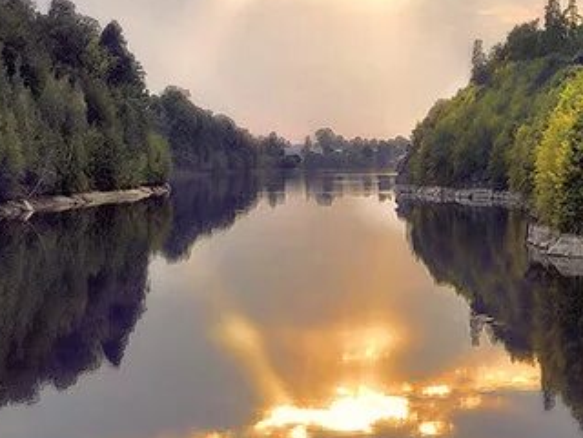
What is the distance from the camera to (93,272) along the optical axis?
2846 inches

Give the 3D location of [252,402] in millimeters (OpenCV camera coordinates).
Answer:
(-979, 4680, 38104)

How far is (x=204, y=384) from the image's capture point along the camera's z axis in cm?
4114

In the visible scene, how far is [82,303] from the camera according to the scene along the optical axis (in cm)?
5982

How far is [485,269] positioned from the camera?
7572cm

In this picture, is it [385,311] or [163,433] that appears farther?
[385,311]

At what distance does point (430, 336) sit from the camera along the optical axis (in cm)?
5121

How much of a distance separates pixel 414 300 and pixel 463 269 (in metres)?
14.4

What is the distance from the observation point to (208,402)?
38.3 metres

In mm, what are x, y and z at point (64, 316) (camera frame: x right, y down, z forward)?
(-8352, 3606, 55783)

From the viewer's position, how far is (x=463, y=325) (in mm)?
54000

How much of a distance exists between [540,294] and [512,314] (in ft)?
22.3

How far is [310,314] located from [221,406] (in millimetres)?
20029

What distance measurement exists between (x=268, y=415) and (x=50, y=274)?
35.7 metres

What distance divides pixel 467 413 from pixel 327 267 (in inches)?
1679

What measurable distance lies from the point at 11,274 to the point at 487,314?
79.2 feet

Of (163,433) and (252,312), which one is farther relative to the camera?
(252,312)

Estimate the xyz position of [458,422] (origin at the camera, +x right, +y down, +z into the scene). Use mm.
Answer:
(3978, 4844, 35111)

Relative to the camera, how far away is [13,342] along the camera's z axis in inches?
1924

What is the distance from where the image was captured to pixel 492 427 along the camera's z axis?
1355 inches
